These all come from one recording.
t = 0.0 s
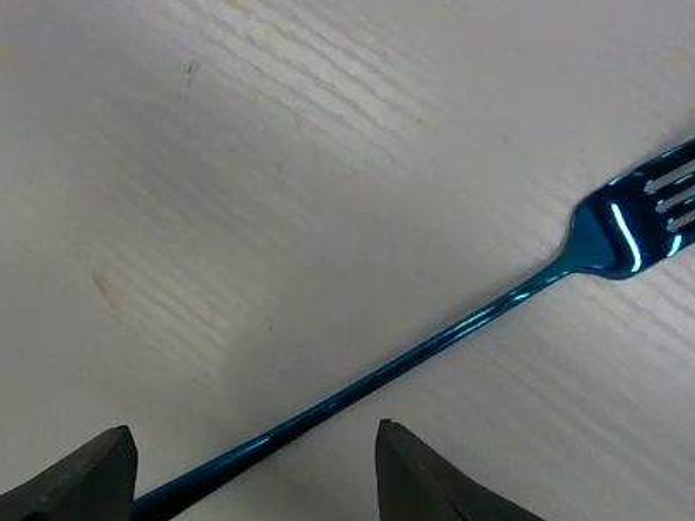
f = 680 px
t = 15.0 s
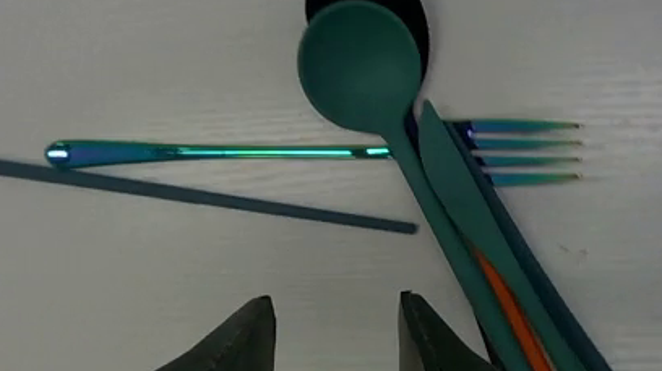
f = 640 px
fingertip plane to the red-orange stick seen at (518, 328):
0.033 metres
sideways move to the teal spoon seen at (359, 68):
right: 0.006 metres
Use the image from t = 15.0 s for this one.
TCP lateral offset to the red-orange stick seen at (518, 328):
right: 0.060 metres
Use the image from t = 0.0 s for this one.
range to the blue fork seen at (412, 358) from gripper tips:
0.056 metres
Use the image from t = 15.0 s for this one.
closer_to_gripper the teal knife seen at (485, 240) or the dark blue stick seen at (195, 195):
the teal knife
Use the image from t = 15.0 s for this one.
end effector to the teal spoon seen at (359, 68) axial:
0.102 metres
